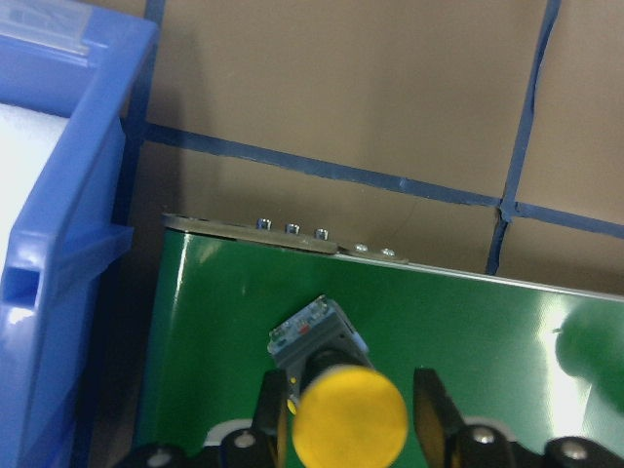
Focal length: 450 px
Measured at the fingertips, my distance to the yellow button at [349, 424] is 1.2 centimeters.
